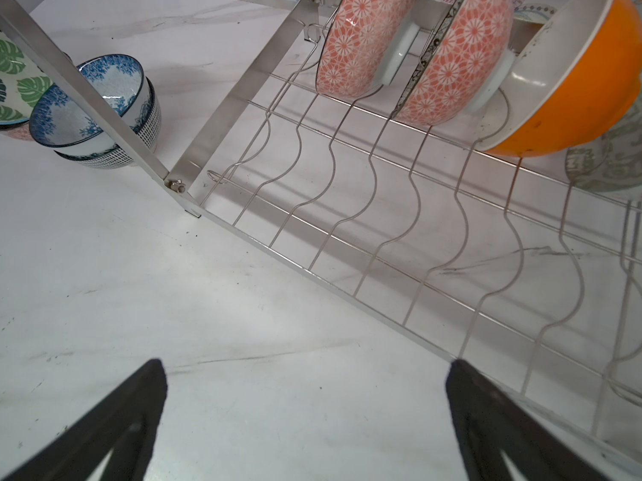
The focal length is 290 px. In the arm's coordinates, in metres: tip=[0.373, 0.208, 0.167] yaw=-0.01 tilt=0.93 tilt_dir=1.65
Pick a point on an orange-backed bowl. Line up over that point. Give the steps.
Orange-backed bowl: at (571, 85)
Going straight down, the gripper lands at: (327, 371)
Error right in the picture ≈ 0.153 m
Error up in the picture ≈ 0.143 m
Picture right, in the arm's axes = (cos(yaw), sin(yaw)) = (cos(-0.01), sin(-0.01)) = (1.000, -0.010)
Picture up, in the arm's axes = (-sin(yaw), cos(yaw)) = (0.010, 1.000)
Move = error right × picture right + error up × picture up = 0.153 × (1.000, -0.010) + 0.143 × (0.010, 1.000) = (0.154, 0.141) m
Target = tip + move = (0.373, 0.208) + (0.154, 0.141) = (0.527, 0.349) m
Length of the move = √(0.154² + 0.141²) = 0.209 m
Lined up before the move (within 0.02 m)? 0.209 ≥ 0.02, so no
